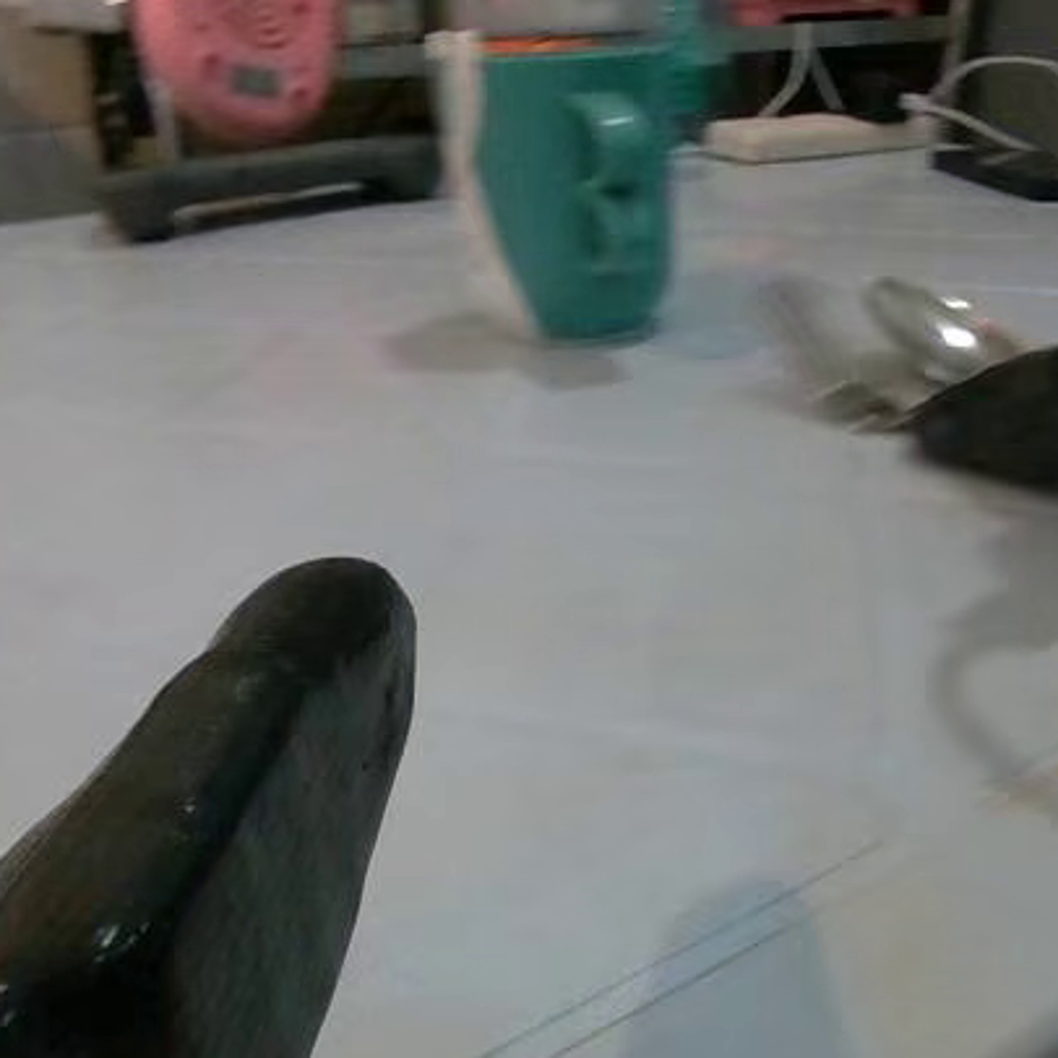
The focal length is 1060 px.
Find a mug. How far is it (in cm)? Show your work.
Location: (556, 126)
Edge pixels: (454, 187), (671, 187)
Size in pixels = 671 - 454 = 217 px
Physical size ~ 7.4 cm
Distance = focal length * physical size / size in pixels = 1060 * 7.4 / 217 = 36.1 cm
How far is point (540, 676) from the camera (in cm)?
20.1
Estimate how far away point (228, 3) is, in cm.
63.4
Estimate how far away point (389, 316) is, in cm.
42.9
